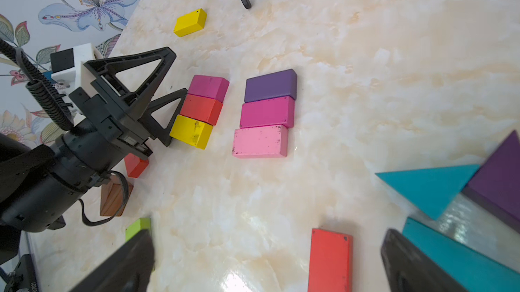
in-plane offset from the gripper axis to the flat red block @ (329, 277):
right by 4.5 cm, then down by 8.9 cm
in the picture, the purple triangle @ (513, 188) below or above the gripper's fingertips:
above
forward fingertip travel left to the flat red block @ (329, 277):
4.1 cm
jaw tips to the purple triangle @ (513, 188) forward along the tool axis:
3.6 cm
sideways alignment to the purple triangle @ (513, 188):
right by 13.4 cm
